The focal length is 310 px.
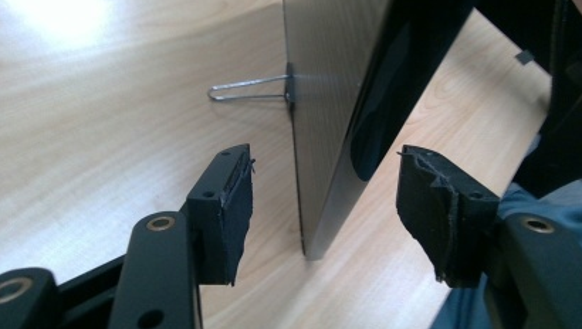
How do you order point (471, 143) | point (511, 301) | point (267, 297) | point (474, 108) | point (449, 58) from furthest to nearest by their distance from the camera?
point (449, 58)
point (474, 108)
point (471, 143)
point (267, 297)
point (511, 301)

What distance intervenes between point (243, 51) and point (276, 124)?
0.086m

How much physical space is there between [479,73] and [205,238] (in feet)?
1.579

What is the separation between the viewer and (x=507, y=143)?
14.91 inches

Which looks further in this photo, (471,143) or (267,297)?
(471,143)

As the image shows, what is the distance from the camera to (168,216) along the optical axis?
0.073m

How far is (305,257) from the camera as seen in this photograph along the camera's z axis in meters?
0.228

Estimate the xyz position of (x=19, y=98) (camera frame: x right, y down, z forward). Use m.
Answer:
(-0.189, -0.046, 0.215)

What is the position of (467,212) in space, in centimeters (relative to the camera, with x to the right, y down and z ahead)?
(4.2, 1.1, 7.2)

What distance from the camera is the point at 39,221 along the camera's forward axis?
18.6 cm

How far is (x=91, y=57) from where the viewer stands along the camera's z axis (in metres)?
0.247

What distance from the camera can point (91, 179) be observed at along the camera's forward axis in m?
0.207

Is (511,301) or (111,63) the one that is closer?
(511,301)

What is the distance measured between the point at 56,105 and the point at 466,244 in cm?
26.4

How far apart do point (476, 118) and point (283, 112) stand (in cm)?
25.7

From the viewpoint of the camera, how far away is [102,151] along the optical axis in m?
0.217

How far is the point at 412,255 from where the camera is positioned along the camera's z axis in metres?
0.261
